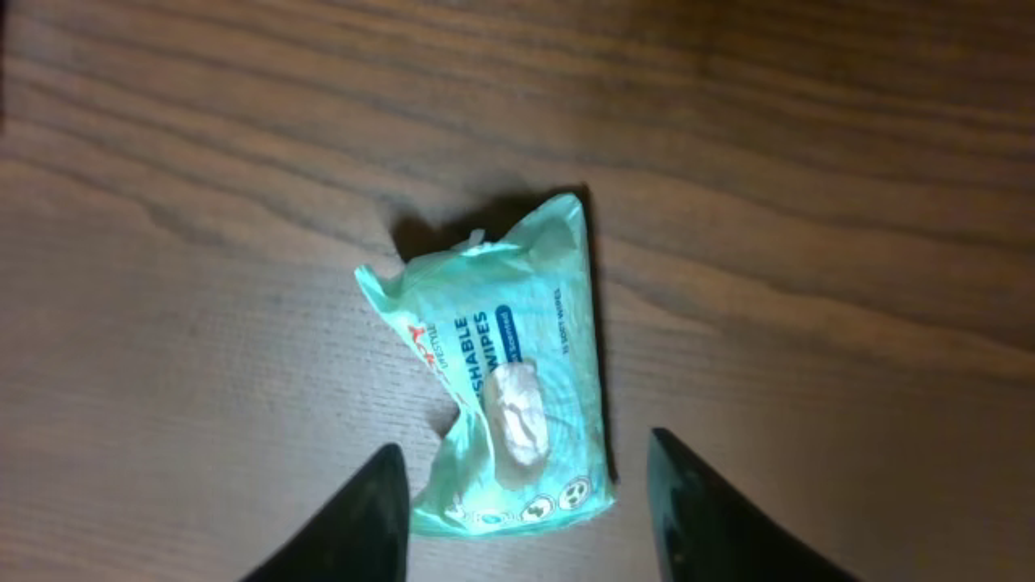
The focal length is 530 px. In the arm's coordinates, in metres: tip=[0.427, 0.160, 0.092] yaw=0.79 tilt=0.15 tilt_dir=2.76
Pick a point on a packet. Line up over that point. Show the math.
Packet: at (487, 301)
Spot straight below the gripper: (527, 342)
Gap right in the image ≈ -0.011 m
Gap up in the image ≈ 0.013 m
Image right, in the arm's axes = (cos(yaw), sin(yaw)) = (cos(0.79), sin(0.79)) = (0.704, 0.710)
Image up, in the arm's axes = (-sin(yaw), cos(yaw)) = (-0.710, 0.704)
Move = gap right · image right + gap up · image up = -0.011 · (0.704, 0.710) + 0.013 · (-0.710, 0.704) = (-0.017, 0.001) m
New position = tip + move = (0.427, 0.160) + (-0.017, 0.001) = (0.410, 0.161) m
Length of the move = √((-0.017)² + 0.001²) = 0.017 m
Already lined up (within 0.02 m)? 0.017 < 0.02, so yes
